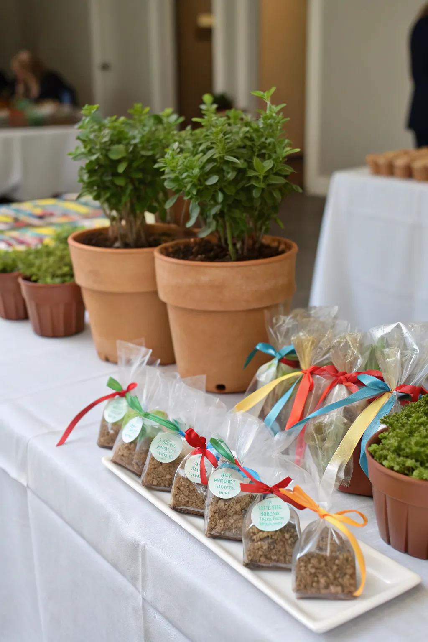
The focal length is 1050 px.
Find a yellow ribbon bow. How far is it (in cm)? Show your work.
Pixel: (335, 522)
Endpoints: (298, 486), (365, 581)
Size in the image = sqrt((365 - 298)^2 + (581 - 486)^2) = 116 px
Actual size: about 10.7 cm
Distance = focal length * actual size / size in the image = 1050 * 10.7 / 116 = 96.9 cm
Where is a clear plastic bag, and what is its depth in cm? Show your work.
Pixel: (345, 415)
Endpoints: (319, 474), (357, 332)
Size in the image = sqrt((357 - 319)^2 + (474 - 332)^2) = 147 px
Actual size: about 16.0 cm
Distance = focal length * actual size / size in the image = 1050 * 16.0 / 147 = 114.3 cm
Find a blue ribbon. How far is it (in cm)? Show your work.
Pixel: (375, 429)
Endpoints: (360, 465), (393, 392)
Size in the image = sqrt((393 - 360)^2 + (465 - 392)^2) = 80 px
Actual size: about 8.3 cm
Distance = focal length * actual size / size in the image = 1050 * 8.3 / 80 = 108.9 cm
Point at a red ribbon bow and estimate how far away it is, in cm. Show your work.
Pixel: (90, 408)
Endpoints: (56, 444), (135, 383)
Size in the image = sqrt((135 - 56)^2 + (444 - 383)^2) = 100 px
Actual size: about 12.0 cm
Distance = focal length * actual size / size in the image = 1050 * 12.0 / 100 = 126.0 cm
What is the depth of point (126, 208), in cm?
147.4
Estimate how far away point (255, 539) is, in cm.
99.0
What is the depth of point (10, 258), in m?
1.75
